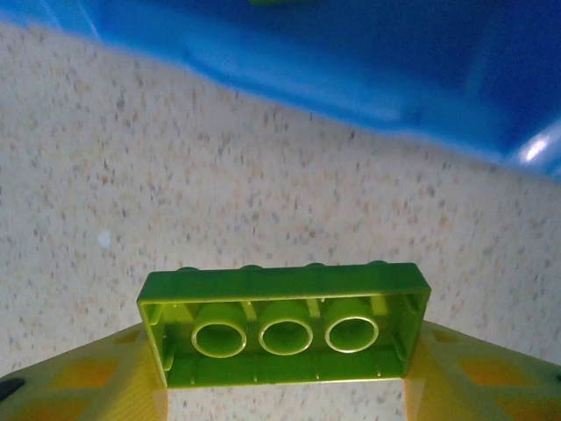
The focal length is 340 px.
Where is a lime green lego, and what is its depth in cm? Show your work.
Position in the image: (252, 324)
Opposite edges: (147, 329), (422, 318)
Size in the image = √((422 - 147)² + (329 - 318)²) = 275 px
Real size ≈ 6.1 cm
Distance = focal length × real size / size in the image = 340 × 6.1 / 275 = 7.5 cm
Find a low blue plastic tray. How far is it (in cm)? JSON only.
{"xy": [460, 74], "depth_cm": 14.3}
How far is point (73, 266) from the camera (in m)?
0.186
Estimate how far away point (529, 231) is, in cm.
15.7
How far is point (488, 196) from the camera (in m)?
0.156
